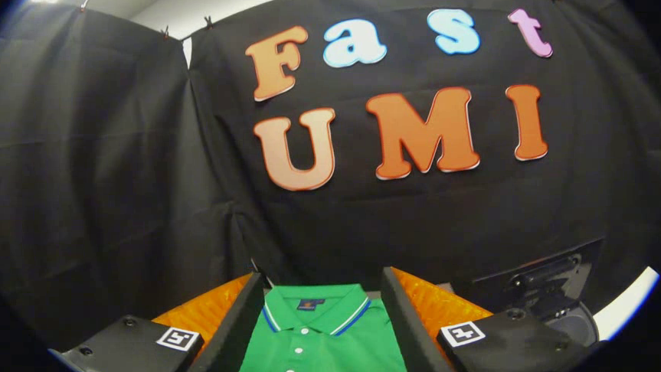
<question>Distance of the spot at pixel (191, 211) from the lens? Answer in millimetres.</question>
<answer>903</answer>
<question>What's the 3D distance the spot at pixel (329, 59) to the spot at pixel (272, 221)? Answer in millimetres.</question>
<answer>815</answer>
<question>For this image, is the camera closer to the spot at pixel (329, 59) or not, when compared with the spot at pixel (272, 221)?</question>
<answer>yes</answer>
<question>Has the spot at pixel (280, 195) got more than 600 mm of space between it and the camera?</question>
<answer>yes</answer>
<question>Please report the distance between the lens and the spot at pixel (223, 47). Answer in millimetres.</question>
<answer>981</answer>
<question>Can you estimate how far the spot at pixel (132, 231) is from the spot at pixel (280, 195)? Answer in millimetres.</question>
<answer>613</answer>
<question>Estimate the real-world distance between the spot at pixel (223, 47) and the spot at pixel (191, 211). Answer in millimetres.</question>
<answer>915</answer>
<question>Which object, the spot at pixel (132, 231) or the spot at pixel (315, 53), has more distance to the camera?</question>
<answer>spot at pixel (315, 53)</answer>
